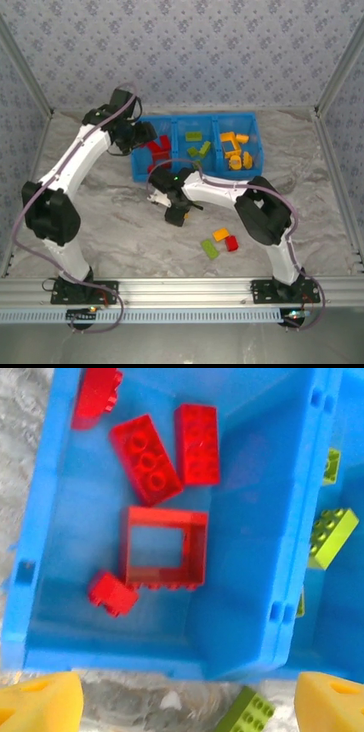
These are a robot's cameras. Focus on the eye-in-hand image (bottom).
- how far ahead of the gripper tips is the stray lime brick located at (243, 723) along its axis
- 15.1 cm
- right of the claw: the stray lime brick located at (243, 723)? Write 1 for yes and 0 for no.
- 1
